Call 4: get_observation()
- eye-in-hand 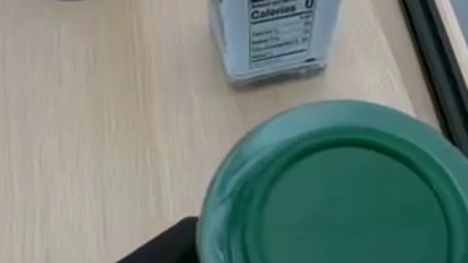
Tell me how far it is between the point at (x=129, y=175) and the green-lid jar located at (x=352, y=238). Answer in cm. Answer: 13.6 centimetres
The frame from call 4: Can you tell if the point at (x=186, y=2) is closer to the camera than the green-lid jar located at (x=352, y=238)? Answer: no
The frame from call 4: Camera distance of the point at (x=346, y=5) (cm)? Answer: 23.0 centimetres
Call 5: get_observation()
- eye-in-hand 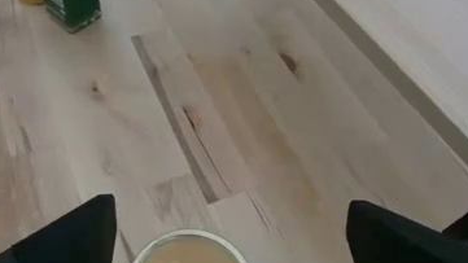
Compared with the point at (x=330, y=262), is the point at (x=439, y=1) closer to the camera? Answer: yes
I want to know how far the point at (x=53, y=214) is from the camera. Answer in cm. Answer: 30.5 centimetres
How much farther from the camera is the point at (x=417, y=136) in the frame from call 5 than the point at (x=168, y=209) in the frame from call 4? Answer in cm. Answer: 20.4 centimetres
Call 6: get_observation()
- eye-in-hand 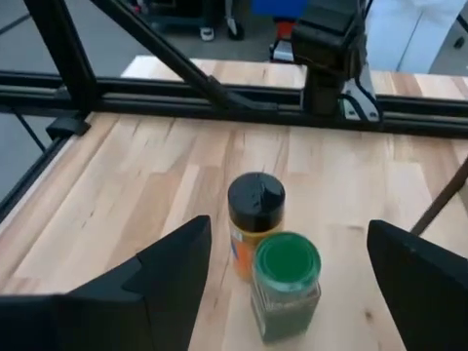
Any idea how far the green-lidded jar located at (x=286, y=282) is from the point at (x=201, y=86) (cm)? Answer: 33.2 centimetres
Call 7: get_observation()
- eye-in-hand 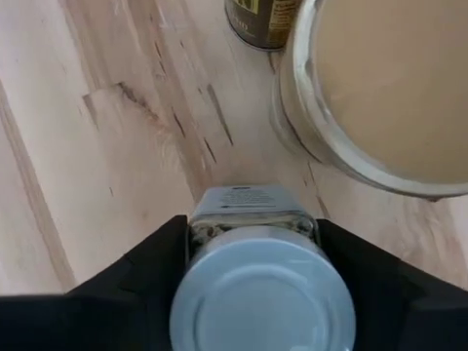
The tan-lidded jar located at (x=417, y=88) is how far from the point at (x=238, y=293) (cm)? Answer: 5.8 centimetres
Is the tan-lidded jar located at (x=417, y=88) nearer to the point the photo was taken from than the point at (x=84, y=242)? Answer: yes
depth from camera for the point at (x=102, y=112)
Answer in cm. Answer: 18.0 centimetres
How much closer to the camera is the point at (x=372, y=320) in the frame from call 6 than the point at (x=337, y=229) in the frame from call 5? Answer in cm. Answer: 5.4 centimetres
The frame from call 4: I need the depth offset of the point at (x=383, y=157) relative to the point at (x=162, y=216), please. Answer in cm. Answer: -11.2 centimetres
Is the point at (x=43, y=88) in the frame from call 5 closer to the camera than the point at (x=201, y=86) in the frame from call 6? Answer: yes
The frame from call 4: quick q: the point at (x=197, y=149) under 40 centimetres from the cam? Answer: yes
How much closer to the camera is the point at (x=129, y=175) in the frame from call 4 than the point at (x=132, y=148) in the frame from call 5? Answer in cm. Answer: 15.2 centimetres
